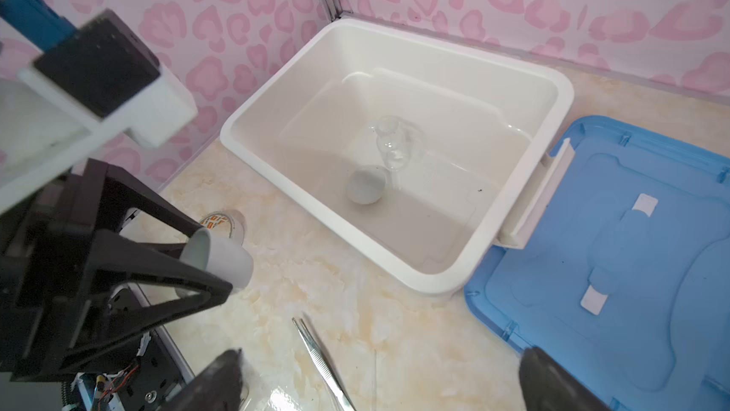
> Would a rule saying the gripper must be to the left of the blue lid, in the camera's view, be satisfied?
Options: yes | no
yes
> Swinging the camera right or left: which one points it more away from the white tub located at (482,105)?
Options: left | right
left
> Suppose the right side of the image were blacked out. Would the blue lid be hidden?
Options: yes | no
yes
> Ignoring the half of the frame that the part of the white tub located at (482,105) is in, which half remains to look at, right or left?
Options: right | left
left
